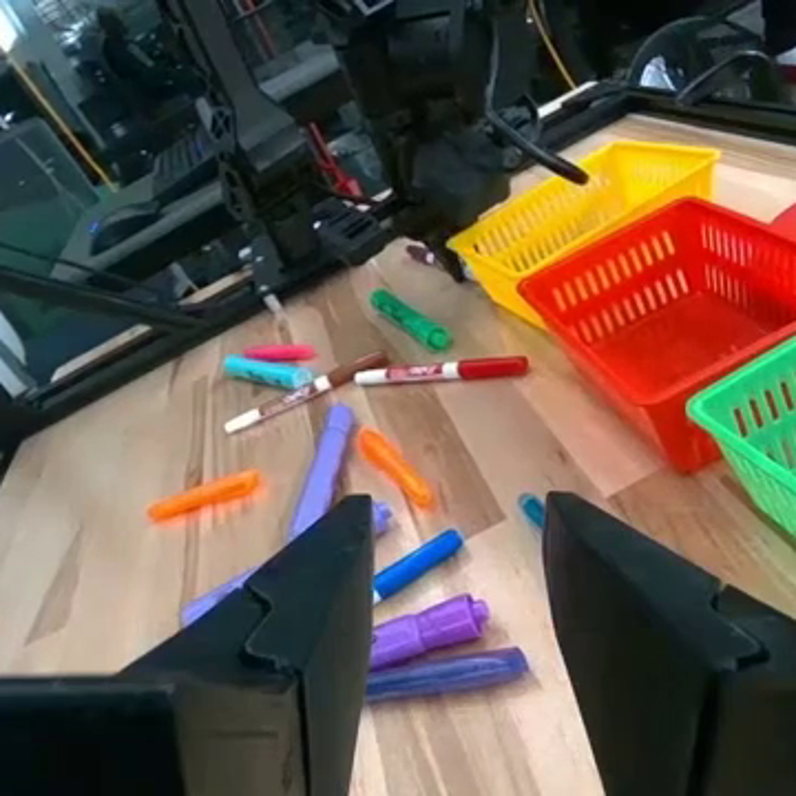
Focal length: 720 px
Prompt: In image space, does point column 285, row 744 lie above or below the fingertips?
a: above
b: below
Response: b

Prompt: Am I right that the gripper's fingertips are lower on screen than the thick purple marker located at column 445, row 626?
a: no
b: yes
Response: a

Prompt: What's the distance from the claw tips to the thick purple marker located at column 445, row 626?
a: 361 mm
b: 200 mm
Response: b

